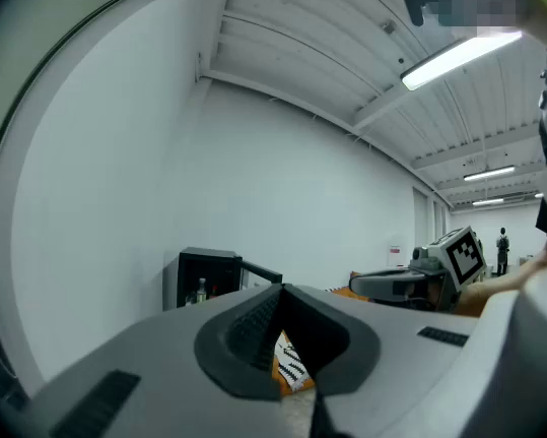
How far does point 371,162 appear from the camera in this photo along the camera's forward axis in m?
2.08

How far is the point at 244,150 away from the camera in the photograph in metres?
1.37

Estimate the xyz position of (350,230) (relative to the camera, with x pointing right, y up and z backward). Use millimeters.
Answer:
(964, -147, -1795)

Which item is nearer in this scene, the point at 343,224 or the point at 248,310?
the point at 248,310

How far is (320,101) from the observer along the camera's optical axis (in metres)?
1.52

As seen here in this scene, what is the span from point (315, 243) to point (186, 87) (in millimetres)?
1995

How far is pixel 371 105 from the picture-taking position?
1384 millimetres

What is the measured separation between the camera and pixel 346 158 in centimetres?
185.8

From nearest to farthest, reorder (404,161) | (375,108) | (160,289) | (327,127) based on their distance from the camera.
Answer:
(160,289) < (375,108) < (327,127) < (404,161)

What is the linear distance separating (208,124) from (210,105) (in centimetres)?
24.8

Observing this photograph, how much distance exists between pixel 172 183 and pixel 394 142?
319.8 centimetres

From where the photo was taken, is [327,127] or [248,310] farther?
[327,127]

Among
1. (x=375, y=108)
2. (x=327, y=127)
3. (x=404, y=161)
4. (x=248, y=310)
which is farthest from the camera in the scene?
(x=404, y=161)

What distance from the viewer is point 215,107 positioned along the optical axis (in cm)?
128.3

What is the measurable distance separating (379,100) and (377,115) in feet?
0.62

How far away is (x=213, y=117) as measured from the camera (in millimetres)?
1275

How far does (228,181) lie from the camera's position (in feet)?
4.30

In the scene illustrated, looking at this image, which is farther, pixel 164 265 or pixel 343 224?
pixel 343 224

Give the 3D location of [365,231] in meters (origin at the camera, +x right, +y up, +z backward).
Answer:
(1.257, -0.177, -1.899)

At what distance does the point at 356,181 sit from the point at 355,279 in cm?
206.7

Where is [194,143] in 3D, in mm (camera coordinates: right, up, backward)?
(-718, 669, -1209)

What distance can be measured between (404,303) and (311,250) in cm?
142.5

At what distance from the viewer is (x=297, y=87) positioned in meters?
1.42
